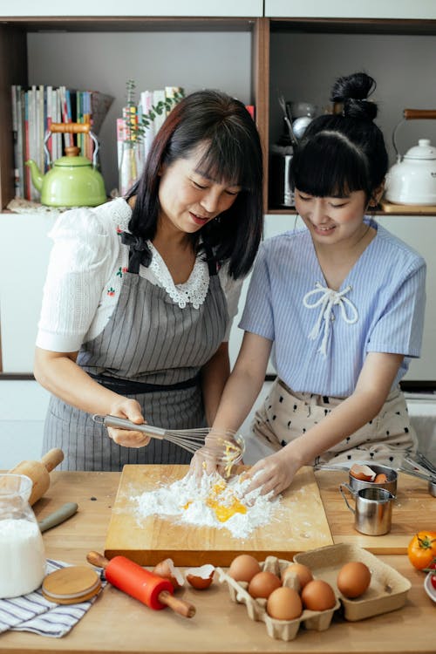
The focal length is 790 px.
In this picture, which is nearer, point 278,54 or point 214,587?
point 214,587

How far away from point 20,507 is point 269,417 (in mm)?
908

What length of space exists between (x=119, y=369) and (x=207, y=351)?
21 centimetres

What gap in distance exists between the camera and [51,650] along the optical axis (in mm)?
1055

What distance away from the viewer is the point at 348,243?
6.15 ft

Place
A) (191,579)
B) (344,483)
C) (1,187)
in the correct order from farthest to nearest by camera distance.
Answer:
(1,187) > (344,483) > (191,579)

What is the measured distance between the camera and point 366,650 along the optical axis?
3.48ft

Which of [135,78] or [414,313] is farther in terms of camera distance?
[135,78]

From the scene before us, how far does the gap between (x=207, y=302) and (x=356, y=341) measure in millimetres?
356

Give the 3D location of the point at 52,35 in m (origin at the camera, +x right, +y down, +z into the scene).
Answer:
(-0.67, -1.19, 3.20)

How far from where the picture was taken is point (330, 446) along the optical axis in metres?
1.69

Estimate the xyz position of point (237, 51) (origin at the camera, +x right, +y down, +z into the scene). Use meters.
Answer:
(0.08, -1.12, 3.21)

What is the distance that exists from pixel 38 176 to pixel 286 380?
1.59 m

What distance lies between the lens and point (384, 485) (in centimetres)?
143

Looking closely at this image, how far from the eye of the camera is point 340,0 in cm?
278

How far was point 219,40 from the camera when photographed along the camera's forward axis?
3.20 metres

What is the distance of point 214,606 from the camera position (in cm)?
115

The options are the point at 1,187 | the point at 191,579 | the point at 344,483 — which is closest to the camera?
the point at 191,579

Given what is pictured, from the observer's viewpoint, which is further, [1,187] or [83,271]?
[1,187]

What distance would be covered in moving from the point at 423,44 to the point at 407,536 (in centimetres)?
245

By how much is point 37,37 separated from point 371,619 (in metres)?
2.78

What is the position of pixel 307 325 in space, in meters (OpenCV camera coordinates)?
(0.22, 0.00, 1.89)

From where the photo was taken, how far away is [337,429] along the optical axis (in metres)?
1.69
